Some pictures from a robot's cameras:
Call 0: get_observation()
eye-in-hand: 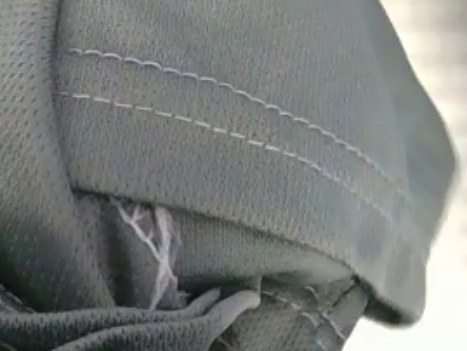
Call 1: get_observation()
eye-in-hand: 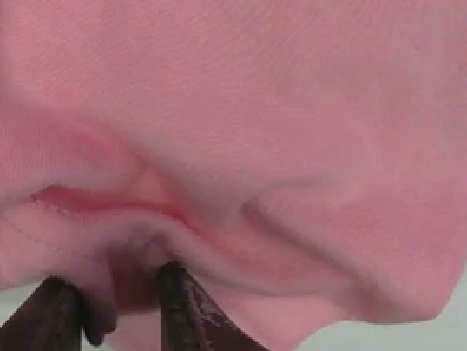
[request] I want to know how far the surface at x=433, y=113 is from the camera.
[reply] Approximately 0.139 metres
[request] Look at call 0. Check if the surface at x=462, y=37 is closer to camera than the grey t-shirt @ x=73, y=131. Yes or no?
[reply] No
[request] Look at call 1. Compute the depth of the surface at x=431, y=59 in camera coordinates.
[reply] Approximately 0.132 metres
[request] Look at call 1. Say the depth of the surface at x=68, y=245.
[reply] Approximately 0.141 metres
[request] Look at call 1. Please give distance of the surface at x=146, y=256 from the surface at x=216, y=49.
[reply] Approximately 0.045 metres
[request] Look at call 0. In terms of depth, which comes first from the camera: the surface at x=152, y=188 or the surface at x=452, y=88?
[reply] The surface at x=152, y=188
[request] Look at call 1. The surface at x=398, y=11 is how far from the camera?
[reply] Approximately 0.125 metres
